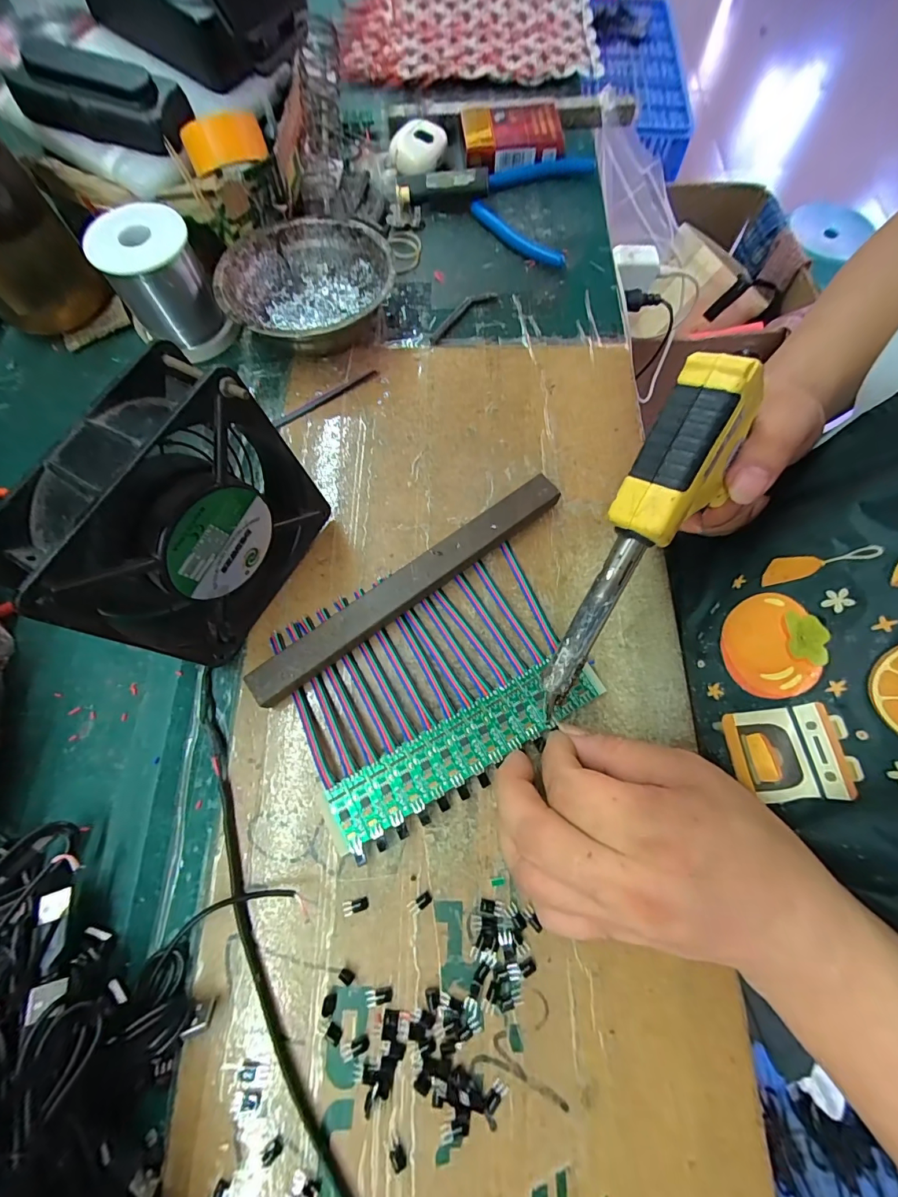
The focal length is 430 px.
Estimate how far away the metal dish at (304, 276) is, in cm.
32.7
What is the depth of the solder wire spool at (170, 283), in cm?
31.5
